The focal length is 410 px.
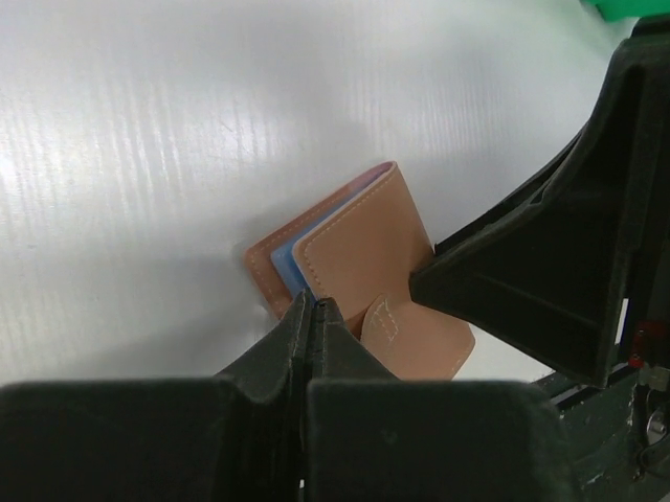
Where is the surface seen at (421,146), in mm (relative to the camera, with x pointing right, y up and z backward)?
(42, 54, -204)

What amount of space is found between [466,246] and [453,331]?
6.4 cm

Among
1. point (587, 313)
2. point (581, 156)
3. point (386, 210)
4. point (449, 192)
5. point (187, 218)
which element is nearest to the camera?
point (581, 156)

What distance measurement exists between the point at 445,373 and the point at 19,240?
17.9cm

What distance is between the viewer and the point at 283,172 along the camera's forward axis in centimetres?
17.0

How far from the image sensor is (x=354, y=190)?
0.600ft

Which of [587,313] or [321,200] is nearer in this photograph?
[587,313]

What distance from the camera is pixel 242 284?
165 millimetres

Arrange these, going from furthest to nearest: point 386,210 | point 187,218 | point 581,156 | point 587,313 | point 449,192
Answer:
point 449,192 > point 386,210 > point 187,218 > point 587,313 > point 581,156

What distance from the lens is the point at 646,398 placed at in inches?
12.77

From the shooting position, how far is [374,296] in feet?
0.558

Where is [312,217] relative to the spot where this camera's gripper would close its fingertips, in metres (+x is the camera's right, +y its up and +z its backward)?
(-0.004, 0.035, -0.025)

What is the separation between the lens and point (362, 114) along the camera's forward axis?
18.7cm

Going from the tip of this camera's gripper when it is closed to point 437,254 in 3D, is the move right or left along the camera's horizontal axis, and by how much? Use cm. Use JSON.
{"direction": "right", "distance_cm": 5.4}

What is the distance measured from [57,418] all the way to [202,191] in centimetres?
13.2

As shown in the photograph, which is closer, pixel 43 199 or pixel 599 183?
pixel 599 183

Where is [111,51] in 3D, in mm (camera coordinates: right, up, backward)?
(-77, 70, -138)

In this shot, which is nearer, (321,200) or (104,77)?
(104,77)

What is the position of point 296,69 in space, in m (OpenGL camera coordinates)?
(-0.017, 0.078, -0.170)

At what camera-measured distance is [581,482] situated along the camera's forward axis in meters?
0.297

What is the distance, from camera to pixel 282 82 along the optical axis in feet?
0.550

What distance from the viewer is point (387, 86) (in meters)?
0.193

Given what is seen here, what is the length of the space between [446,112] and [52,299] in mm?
190

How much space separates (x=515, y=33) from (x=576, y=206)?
0.165 m

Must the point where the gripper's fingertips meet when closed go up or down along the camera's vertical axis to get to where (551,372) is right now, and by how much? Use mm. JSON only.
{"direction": "down", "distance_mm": 59}

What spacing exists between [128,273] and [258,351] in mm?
79

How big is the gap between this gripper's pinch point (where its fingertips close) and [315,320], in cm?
3.3
